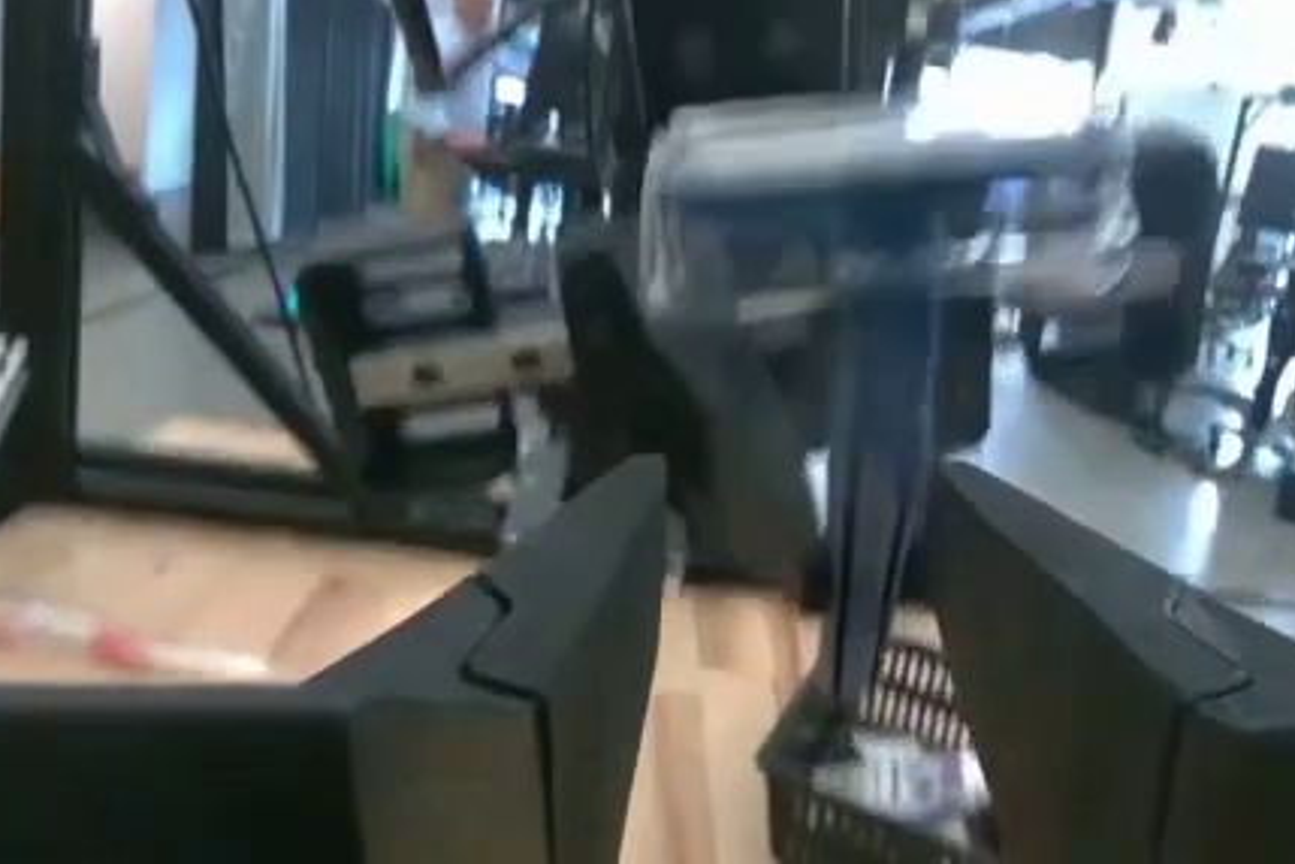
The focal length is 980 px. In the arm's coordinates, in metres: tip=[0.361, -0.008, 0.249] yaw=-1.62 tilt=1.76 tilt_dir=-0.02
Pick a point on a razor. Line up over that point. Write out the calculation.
Razor: pixel (888, 351)
Spot straight below the gripper: (821, 492)
Error right in the image ≈ 0.003 m
Error up in the image ≈ -0.005 m (as if seen from straight overhead; perspective puts the point's pixel above the landing spot)
Image right, in the arm's axes = (cos(yaw), sin(yaw)) = (cos(-1.62), sin(-1.62)) = (-0.049, -0.999)
Image up, in the arm's axes = (-sin(yaw), cos(yaw)) = (0.999, -0.049)
Move = error right × image right + error up × image up = 0.003 × (-0.049, -0.999) + (-0.005) × (0.999, -0.049) = (-0.005, -0.003) m
Target = tip + move = (0.361, -0.008) + (-0.005, -0.003) = (0.356, -0.011) m
Distance to move = √((-0.005)² + (-0.003)²) = 0.006 m
Lined up before the move (within 0.02 m)? 0.006 < 0.02, so yes
